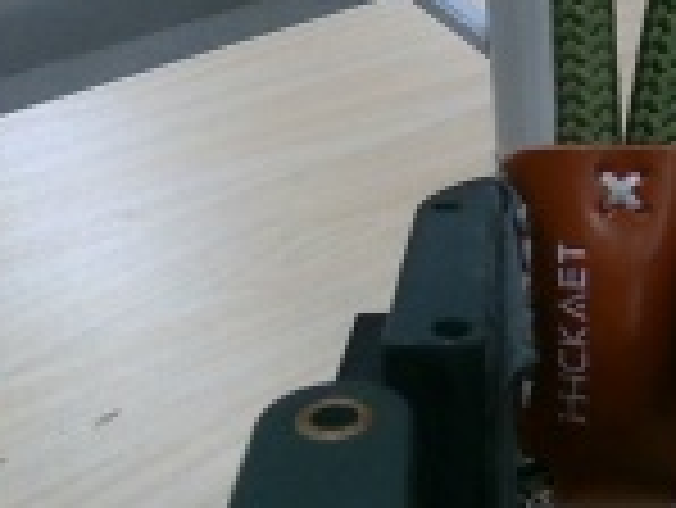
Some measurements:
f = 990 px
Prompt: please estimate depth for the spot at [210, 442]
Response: 32.2 centimeters

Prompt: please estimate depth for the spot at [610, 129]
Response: 8.8 centimeters

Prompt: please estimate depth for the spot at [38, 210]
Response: 42.1 centimeters

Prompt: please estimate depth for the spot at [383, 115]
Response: 44.0 centimeters

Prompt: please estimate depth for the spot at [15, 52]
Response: 169.9 centimeters

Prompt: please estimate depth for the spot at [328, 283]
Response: 36.7 centimeters

